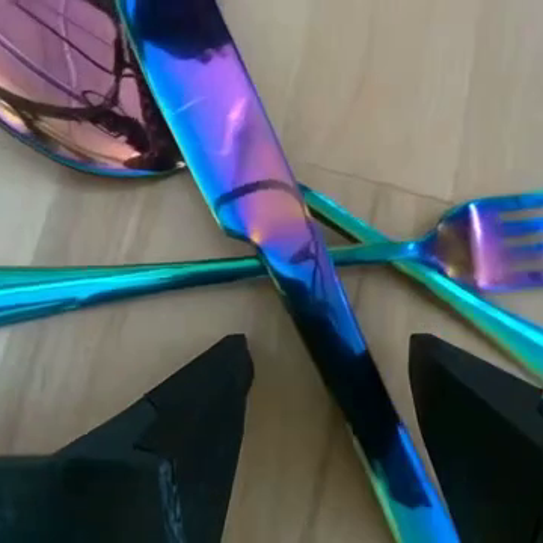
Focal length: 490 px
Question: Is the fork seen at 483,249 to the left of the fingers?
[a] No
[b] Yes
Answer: a

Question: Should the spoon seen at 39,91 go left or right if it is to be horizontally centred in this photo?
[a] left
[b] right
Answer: b

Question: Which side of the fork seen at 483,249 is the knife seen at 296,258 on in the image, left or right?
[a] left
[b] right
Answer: a

